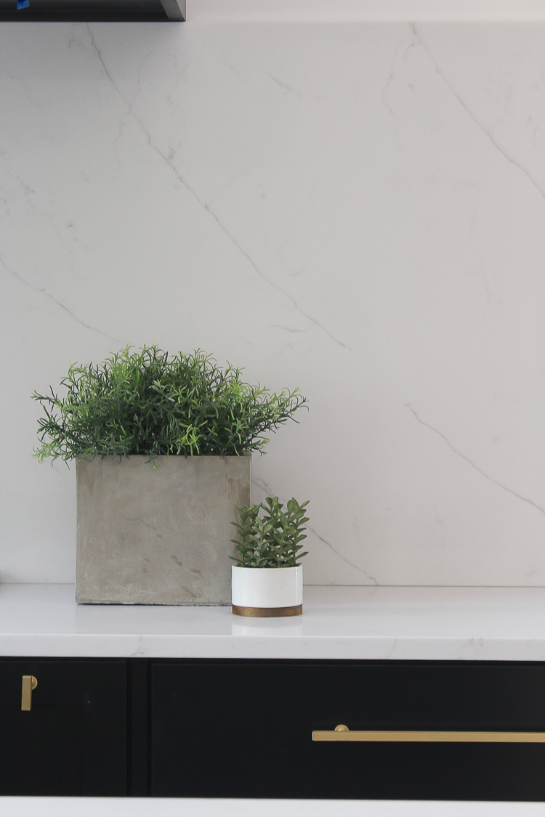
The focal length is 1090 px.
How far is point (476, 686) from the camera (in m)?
1.13
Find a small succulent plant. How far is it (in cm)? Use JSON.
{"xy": [270, 534], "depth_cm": 124.2}
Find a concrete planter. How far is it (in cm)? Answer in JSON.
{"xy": [158, 529], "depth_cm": 128.6}
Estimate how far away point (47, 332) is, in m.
1.50
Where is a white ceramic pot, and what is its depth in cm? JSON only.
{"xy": [267, 590], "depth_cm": 122.4}
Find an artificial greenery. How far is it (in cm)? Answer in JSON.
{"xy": [158, 407], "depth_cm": 127.7}
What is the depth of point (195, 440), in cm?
126.1
